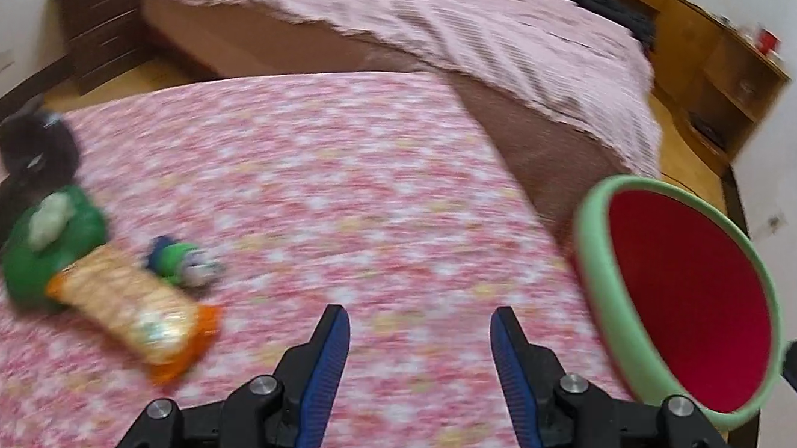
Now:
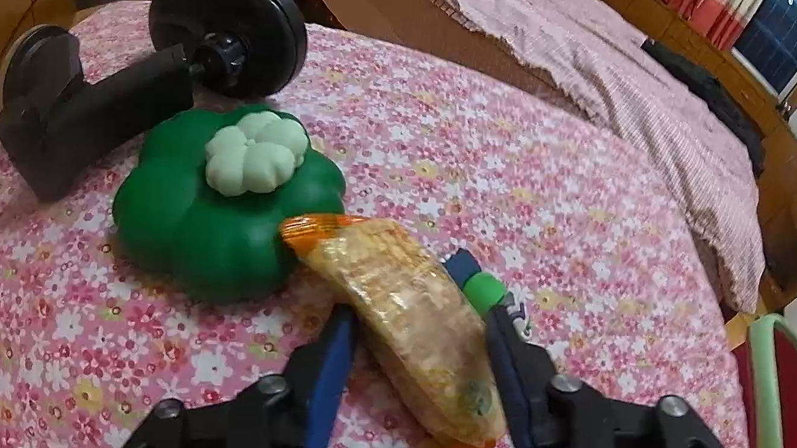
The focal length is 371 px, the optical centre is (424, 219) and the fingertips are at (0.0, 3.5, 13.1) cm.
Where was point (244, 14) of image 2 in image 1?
[39, 136]
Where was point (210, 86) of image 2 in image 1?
[37, 188]
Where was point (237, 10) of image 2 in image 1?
[32, 135]
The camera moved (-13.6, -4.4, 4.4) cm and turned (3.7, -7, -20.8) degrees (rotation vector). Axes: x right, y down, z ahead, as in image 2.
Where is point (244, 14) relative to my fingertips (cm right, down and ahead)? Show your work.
Same point in image 1: (39, 136)
Lens distortion: too large to triangulate
Depth ≈ 14.0 cm
Right of the camera ≈ -8.5 cm
Down from the camera ≈ -9.7 cm
Offset = (right, down, depth) - fingertips = (-8.5, -9.7, 14.0) - (0.0, 3.5, 13.1) = (-8.5, -13.2, 0.9) cm
If I closed now, would that point be between the fingertips? no
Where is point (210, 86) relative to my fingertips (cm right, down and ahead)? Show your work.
Same point in image 1: (37, 188)
Lens distortion: too large to triangulate
Depth ≈ 14.5 cm
Right of the camera ≈ -10.1 cm
Down from the camera ≈ -6.3 cm
Offset = (right, down, depth) - fingertips = (-10.1, -6.3, 14.5) - (0.0, 3.5, 13.1) = (-10.1, -9.8, 1.4) cm
If I closed now, would that point be between the fingertips? no
